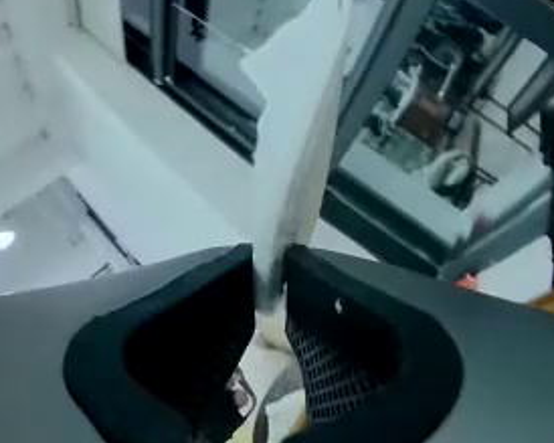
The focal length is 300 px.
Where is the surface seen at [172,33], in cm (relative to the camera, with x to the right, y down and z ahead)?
(-41.8, -70.4, 98.3)

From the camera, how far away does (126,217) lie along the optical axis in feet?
7.120

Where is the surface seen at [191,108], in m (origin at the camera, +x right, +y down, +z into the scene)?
(-0.369, -0.460, 1.196)

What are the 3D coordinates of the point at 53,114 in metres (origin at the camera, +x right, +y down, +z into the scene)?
(-1.549, -0.615, 1.720)

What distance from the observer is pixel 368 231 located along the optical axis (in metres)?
1.173

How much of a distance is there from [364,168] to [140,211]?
1.288m

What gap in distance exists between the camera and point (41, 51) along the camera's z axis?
121.8 centimetres

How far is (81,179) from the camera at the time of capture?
98.06 inches

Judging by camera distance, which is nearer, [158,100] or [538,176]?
[538,176]

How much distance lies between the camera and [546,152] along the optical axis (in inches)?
29.33

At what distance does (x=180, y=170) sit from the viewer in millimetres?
1105

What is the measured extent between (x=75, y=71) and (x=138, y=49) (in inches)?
12.73

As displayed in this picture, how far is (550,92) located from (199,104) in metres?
1.410

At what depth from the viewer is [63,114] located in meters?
1.661

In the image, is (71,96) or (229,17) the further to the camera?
(71,96)

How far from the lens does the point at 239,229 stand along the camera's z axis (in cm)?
108.0

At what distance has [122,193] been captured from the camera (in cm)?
179.4

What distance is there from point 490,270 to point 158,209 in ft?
4.615

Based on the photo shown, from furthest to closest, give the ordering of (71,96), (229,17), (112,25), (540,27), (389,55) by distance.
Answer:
1. (71,96)
2. (112,25)
3. (229,17)
4. (389,55)
5. (540,27)

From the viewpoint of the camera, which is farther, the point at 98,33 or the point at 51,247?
the point at 51,247

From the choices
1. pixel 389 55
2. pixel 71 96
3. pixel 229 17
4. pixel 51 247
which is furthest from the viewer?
pixel 51 247

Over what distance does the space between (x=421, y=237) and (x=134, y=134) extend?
121.2 centimetres

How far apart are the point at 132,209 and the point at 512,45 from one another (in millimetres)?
2124
